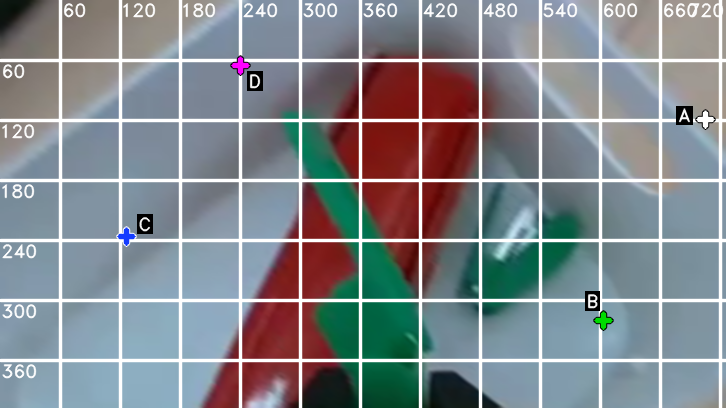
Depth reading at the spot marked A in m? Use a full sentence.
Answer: The spot marked A appears at a camera distance of 0.244 m.
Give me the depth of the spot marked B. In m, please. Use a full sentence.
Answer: Relative to the camera, the spot marked B sits at a depth of 0.221 m.
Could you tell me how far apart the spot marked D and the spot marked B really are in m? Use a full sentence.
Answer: As the crow flies, the spot marked D to the spot marked B is 0.135 m.
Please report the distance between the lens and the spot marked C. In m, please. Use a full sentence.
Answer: From the viewpoint of this photo, the spot marked C is 0.211 m away.
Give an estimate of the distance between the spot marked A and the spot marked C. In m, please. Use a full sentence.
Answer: The spot marked C lies at a distance from the spot marked A of about 0.194 m.
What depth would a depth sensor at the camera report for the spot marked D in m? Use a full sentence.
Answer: The spot marked D sits 0.187 m from the camera.
